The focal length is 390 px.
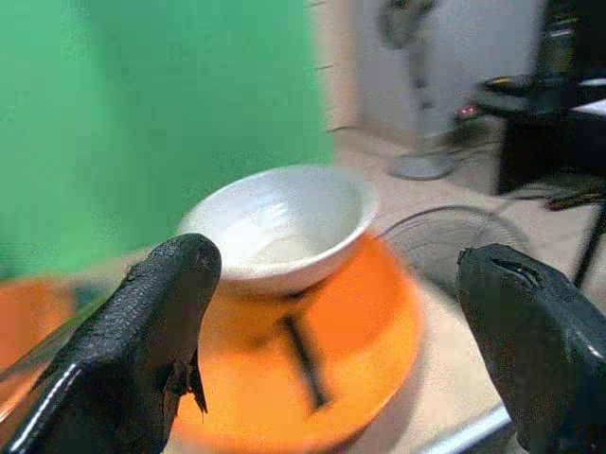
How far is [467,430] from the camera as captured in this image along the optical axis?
0.227 m

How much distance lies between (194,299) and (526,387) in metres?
0.066

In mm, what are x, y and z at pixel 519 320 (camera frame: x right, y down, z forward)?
(41, 18, 74)

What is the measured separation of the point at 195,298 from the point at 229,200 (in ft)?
0.943

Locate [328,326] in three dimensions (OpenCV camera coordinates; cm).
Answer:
(1.7, 7.3, 28.8)

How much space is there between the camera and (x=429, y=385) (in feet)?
0.829

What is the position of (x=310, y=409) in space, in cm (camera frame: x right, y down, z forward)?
(0.3, 11.1, 23.7)

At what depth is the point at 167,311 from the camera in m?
0.069

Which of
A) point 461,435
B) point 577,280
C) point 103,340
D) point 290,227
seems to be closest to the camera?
point 103,340

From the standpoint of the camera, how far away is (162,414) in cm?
6.8

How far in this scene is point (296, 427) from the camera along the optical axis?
8.92 inches

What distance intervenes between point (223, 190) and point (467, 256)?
0.951 ft

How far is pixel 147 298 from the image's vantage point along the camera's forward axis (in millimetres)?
67

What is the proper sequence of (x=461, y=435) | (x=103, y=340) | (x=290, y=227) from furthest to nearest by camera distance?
(x=290, y=227) → (x=461, y=435) → (x=103, y=340)

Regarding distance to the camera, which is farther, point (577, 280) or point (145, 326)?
point (577, 280)

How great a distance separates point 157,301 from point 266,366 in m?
0.218

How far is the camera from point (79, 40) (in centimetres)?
36.0

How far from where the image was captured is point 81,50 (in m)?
0.365

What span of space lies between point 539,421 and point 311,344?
218 mm

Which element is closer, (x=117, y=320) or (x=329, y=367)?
(x=117, y=320)

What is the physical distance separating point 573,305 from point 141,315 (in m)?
0.072

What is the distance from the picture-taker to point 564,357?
64mm

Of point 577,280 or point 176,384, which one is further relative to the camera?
point 577,280
